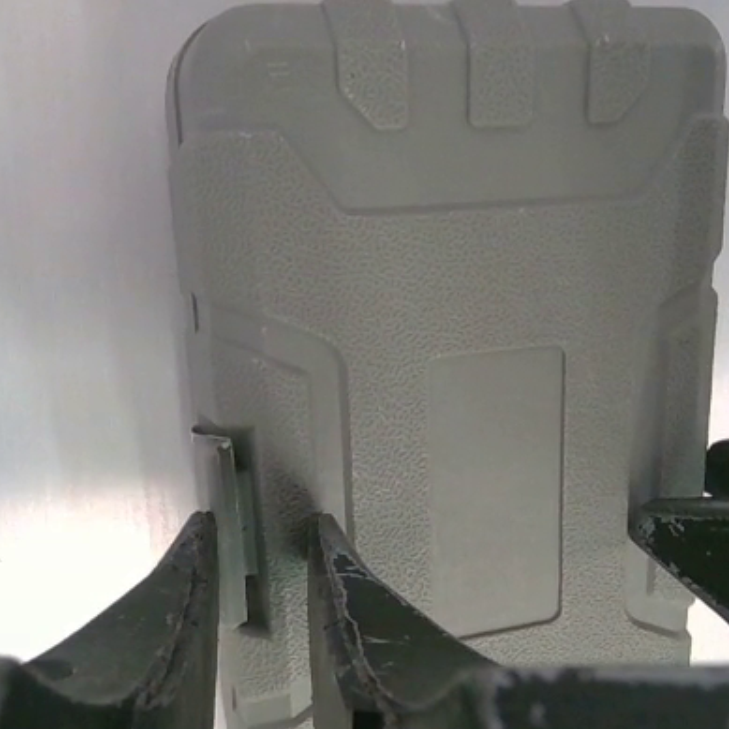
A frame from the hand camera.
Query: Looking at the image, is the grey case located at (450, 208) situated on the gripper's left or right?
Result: Right, as far as I can tell.
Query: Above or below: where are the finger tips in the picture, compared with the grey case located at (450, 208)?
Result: The finger tips appear below the grey case located at (450, 208) in the picture.
